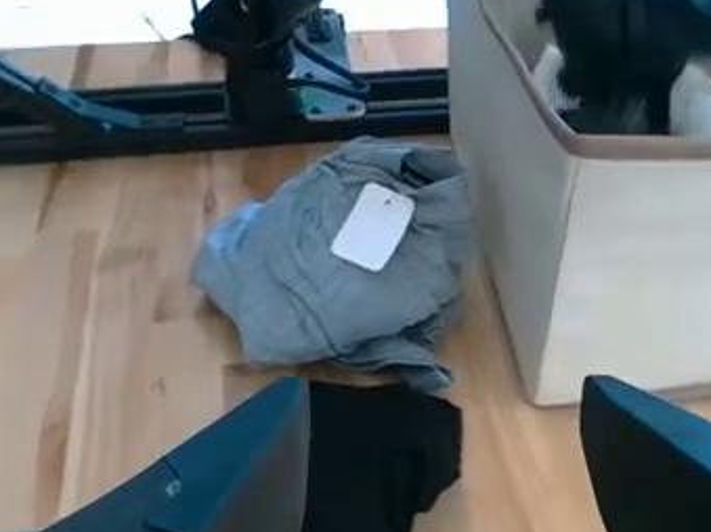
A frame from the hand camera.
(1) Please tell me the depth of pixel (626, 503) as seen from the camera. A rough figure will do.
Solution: 9cm.
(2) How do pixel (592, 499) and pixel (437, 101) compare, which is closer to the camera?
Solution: Pixel (592, 499).
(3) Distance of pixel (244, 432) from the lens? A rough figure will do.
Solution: 8cm.
